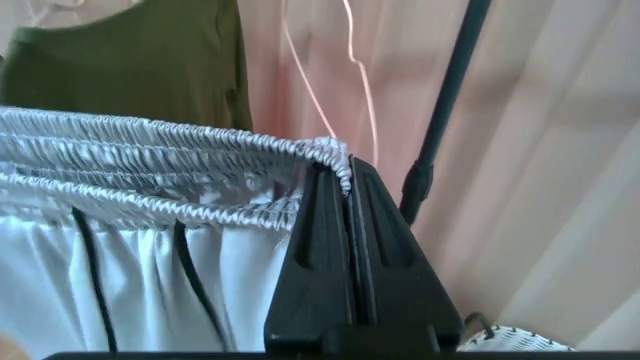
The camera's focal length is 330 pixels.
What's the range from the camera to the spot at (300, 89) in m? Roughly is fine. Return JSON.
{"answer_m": 0.68}

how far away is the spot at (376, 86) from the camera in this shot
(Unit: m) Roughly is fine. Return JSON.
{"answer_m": 0.64}

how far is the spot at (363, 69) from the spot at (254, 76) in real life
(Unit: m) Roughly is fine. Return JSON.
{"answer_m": 0.24}

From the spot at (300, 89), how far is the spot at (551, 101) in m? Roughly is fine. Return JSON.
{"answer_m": 0.47}

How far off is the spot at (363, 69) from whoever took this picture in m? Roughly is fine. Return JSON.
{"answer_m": 0.62}

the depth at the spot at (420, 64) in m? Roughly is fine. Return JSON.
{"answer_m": 0.60}

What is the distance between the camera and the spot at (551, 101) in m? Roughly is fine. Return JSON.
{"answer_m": 0.58}

